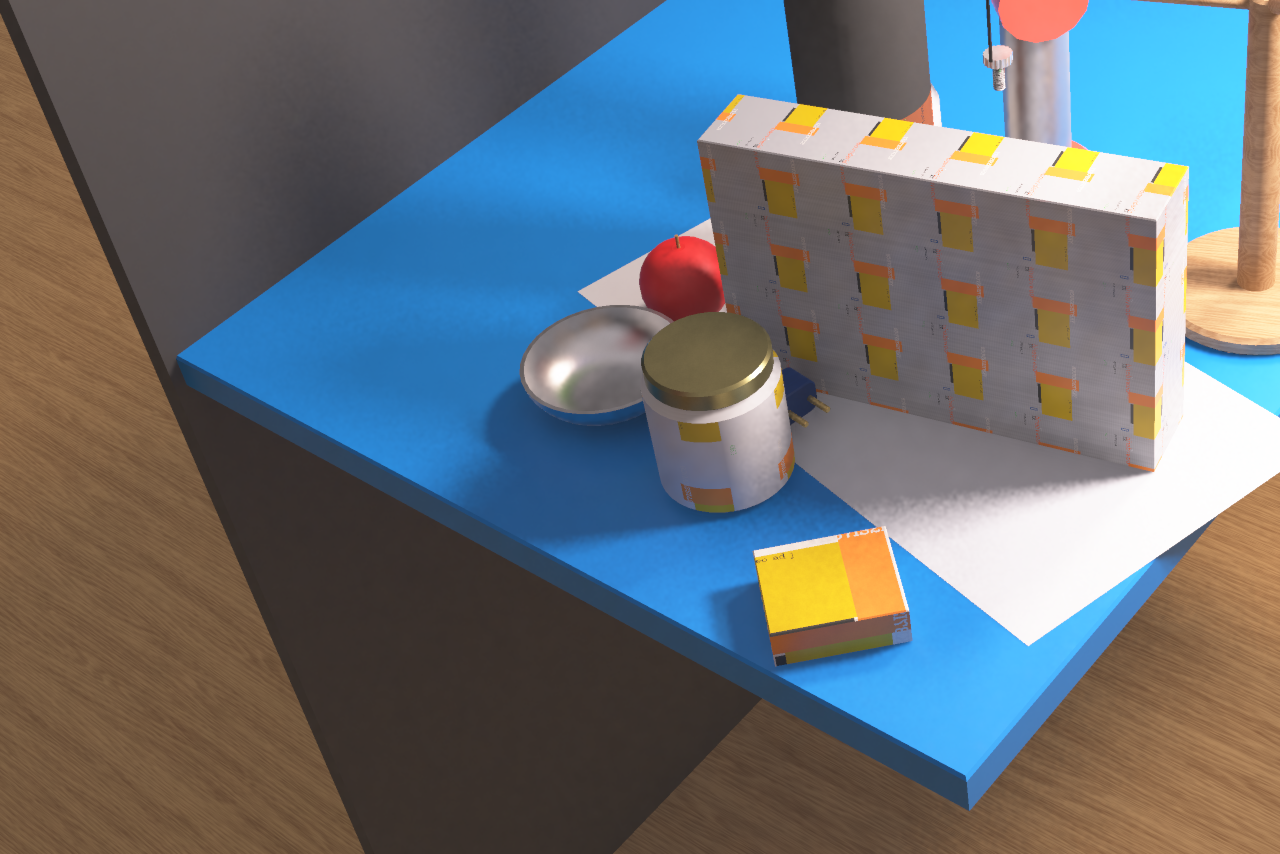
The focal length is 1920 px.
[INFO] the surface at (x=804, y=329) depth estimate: 1.25 meters.
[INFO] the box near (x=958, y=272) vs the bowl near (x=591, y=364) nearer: The box.
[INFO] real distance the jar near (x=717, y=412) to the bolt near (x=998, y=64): 0.31 meters.
